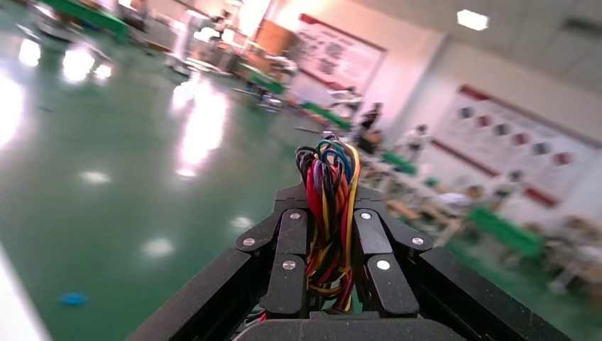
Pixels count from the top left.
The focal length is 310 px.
**Okay, the point at (65, 44) versus the point at (94, 41): which one's closer to the camera?
a. the point at (65, 44)
b. the point at (94, 41)**
a

**I want to know how far the point at (507, 91) is from the camera.
a. 2.23 m
b. 4.80 m**
b

**quick q: the point at (458, 42) under 10 m from the cam?
a. No
b. Yes**
b

